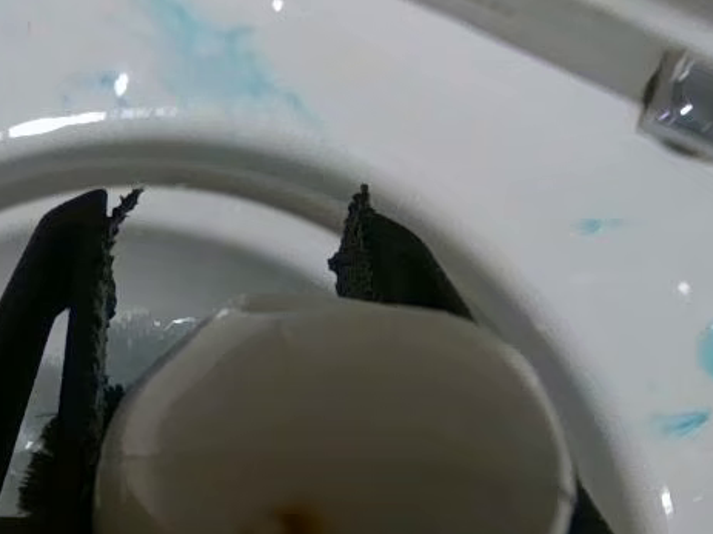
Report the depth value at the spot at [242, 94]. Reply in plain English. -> The spot at [242, 94] sits about 27.1 cm away.
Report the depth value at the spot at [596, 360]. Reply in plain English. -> The spot at [596, 360] sits about 28.8 cm away.
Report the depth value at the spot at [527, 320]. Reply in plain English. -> The spot at [527, 320] sits about 28.9 cm away.
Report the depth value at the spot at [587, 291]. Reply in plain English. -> The spot at [587, 291] sits about 28.9 cm away.
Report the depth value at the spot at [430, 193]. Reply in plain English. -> The spot at [430, 193] sits about 28.1 cm away.
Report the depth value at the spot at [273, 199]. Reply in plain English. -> The spot at [273, 199] sits about 32.1 cm away.
